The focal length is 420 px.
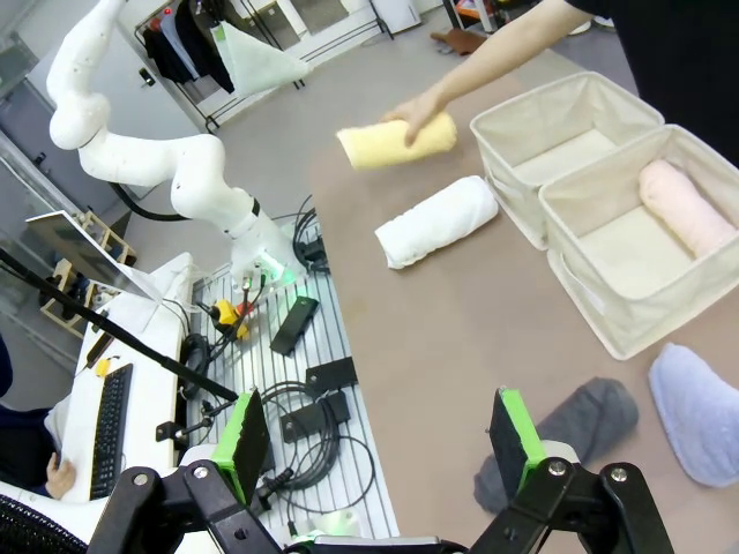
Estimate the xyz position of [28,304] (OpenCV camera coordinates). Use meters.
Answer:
(-2.376, 0.118, 2.213)

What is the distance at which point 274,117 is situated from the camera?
11.784 feet

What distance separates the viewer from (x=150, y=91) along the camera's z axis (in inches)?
136.76

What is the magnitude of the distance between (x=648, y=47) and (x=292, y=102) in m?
3.596

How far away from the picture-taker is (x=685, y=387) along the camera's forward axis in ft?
1.197

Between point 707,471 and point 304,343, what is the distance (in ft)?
2.687

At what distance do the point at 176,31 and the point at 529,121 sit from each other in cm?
382.6

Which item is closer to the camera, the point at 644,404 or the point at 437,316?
the point at 644,404

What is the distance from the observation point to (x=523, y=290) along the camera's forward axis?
2.016 feet

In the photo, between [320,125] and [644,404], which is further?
[320,125]

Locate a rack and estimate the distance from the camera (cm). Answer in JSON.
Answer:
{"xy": [301, 347], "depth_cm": 93.8}

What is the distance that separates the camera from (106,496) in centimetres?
82.5

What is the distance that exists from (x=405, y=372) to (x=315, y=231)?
23.16 inches

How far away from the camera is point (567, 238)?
1.574 ft

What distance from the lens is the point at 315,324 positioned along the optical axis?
37.88 inches

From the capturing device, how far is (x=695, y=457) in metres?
0.331

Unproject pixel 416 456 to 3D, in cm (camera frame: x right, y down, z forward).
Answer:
(6.3, 23.3, 54.3)

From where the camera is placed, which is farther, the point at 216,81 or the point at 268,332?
the point at 216,81
